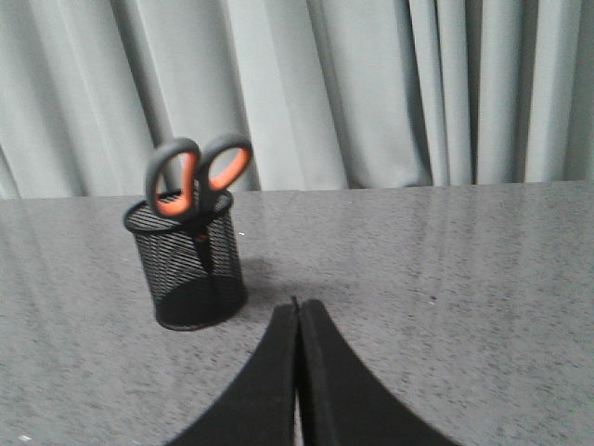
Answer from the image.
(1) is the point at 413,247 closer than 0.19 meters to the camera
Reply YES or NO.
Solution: NO
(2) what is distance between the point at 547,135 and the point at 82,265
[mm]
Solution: 574 millimeters
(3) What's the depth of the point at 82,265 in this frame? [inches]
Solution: 20 inches
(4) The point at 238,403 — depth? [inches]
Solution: 3 inches
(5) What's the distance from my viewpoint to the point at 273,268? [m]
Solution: 0.46 meters
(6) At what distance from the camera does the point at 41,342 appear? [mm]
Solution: 390 millimeters
